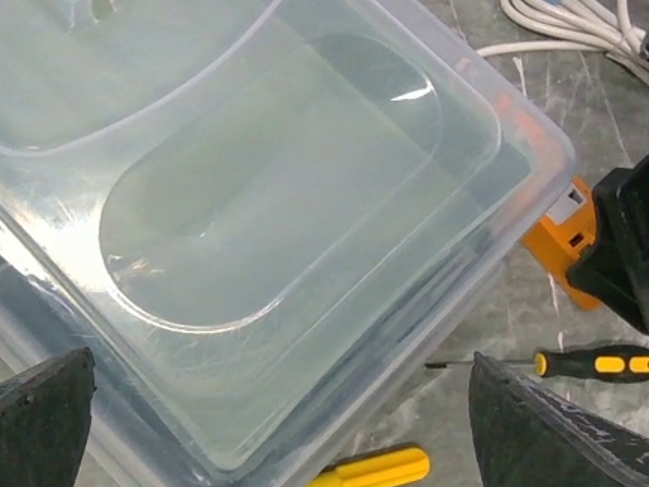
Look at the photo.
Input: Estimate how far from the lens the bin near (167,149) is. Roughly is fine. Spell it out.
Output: Twenty-one centimetres
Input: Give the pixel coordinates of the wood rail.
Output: Wood rail not found
